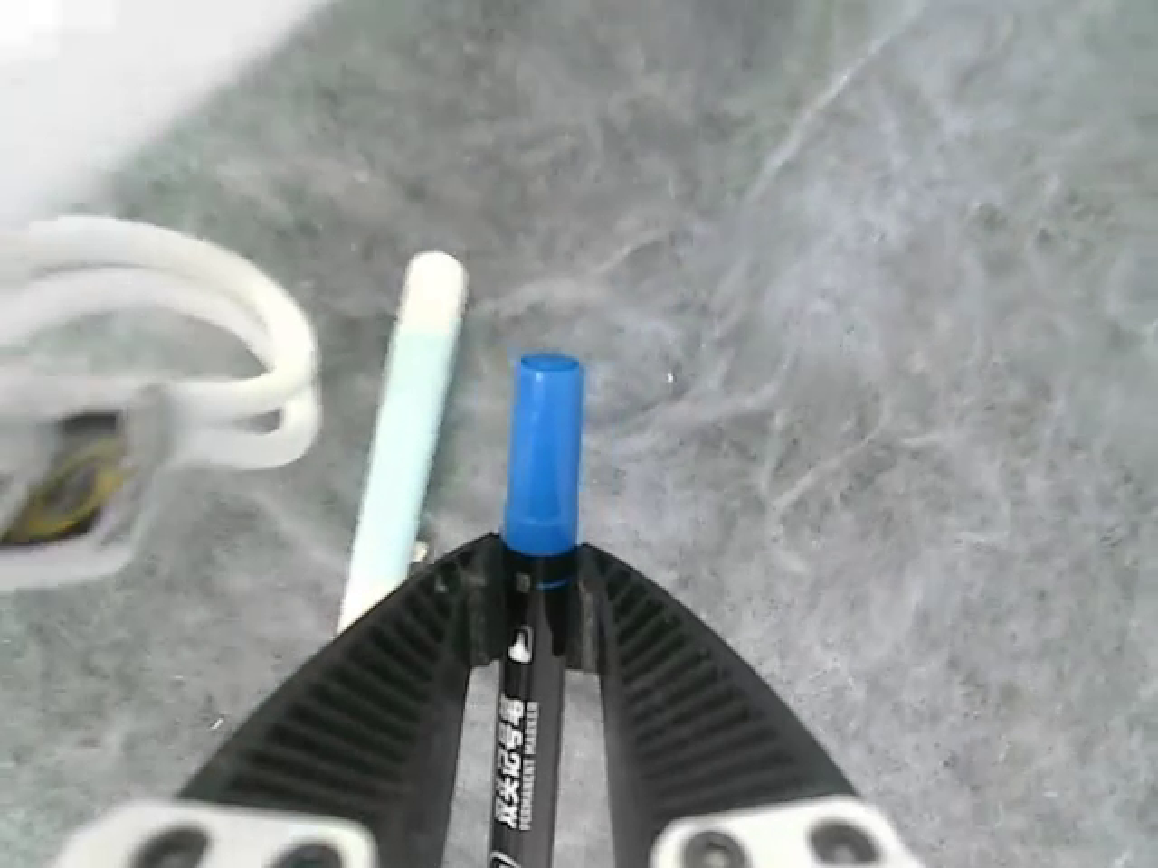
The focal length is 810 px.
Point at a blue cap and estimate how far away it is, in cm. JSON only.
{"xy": [547, 452], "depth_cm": 11.8}
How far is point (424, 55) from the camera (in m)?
0.15
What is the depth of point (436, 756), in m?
0.09
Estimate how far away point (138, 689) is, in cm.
18.8
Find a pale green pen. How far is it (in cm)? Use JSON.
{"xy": [402, 445], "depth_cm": 16.7}
